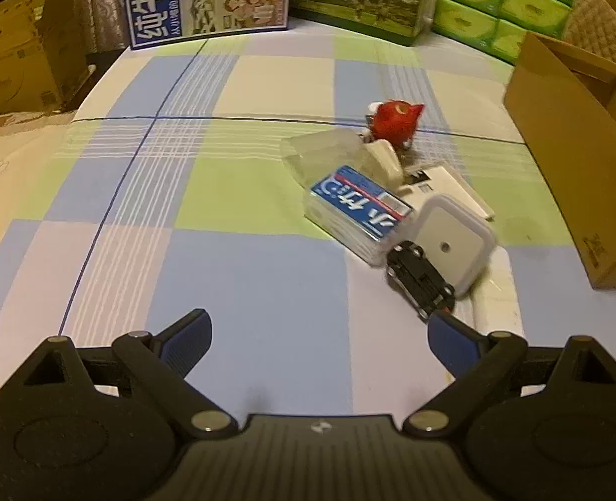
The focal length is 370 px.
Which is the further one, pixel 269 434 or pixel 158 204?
pixel 158 204

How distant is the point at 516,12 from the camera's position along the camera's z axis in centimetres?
49.8

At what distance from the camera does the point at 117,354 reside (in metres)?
0.08

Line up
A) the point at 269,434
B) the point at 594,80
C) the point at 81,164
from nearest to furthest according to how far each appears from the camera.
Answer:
the point at 269,434
the point at 81,164
the point at 594,80

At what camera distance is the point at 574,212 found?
32.3cm

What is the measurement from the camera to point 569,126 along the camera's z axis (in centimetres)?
31.9

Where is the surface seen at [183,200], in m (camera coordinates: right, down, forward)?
(-0.116, -0.045, 0.330)

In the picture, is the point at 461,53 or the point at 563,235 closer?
the point at 563,235

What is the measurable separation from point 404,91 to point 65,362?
1.665 ft

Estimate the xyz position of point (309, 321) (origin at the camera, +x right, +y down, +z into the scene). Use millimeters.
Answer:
(1, 51, 267)

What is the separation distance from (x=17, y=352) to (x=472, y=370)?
31.2cm

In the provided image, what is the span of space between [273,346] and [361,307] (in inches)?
2.83

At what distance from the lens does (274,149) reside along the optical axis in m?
0.38

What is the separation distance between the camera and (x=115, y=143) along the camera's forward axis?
37.5 centimetres

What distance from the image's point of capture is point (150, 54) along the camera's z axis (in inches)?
19.93

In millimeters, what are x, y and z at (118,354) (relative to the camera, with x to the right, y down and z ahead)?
(-48, 27, 84)

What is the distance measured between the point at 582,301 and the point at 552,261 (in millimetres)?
52

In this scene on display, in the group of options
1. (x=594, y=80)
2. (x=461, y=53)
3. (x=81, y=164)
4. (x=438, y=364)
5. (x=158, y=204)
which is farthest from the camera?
(x=461, y=53)

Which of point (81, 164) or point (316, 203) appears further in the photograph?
point (81, 164)

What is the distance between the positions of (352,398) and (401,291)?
0.09 meters

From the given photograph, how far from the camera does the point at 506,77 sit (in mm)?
542

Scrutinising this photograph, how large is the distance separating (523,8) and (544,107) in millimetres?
299

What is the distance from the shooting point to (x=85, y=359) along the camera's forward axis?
0.08 meters
